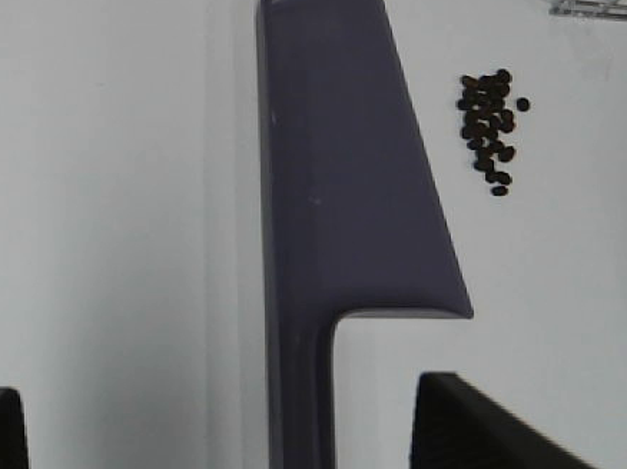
Could you work out how far sideways the hand needs to shift to line up with the dustpan at column 351, row 176? Reply in plain English.
=> About 8.3 centimetres right, I think.
Still short of the dustpan at column 351, row 176 after the jaws advance 20 centimetres straight ahead?
=> Yes
